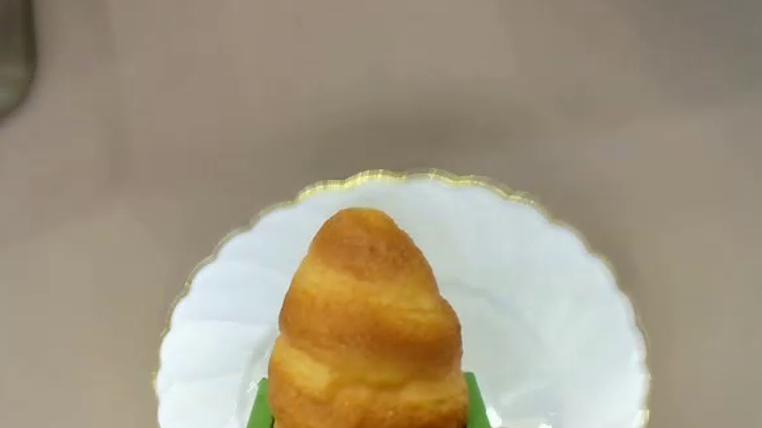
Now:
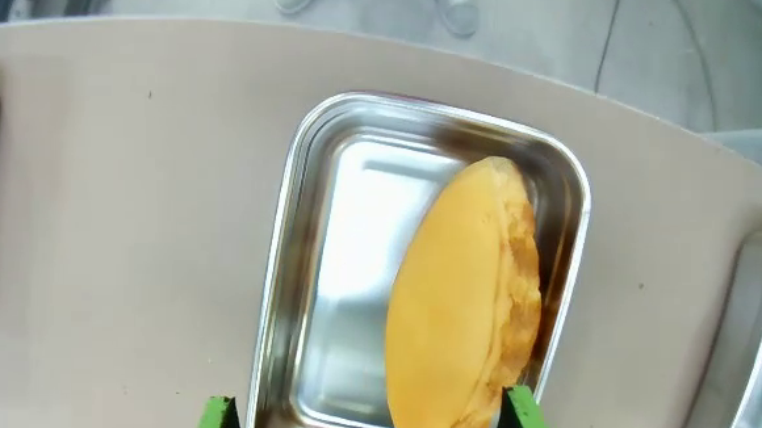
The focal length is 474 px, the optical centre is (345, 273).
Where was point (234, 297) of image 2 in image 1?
out of view
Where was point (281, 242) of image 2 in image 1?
out of view
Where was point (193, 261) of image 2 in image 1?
out of view
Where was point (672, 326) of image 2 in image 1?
out of view
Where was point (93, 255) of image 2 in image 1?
out of view
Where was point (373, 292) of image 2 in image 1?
out of view
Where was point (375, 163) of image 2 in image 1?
out of view
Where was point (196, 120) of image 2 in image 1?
out of view
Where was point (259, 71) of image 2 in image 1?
out of view
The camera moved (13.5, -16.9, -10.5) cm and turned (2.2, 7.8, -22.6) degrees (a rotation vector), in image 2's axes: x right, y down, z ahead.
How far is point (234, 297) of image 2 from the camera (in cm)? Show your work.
In image 1: out of view, so can't triangulate
Depth ≈ 25.6 cm
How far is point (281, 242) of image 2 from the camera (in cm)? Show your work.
In image 1: out of view, so can't triangulate
Depth ≈ 19.4 cm
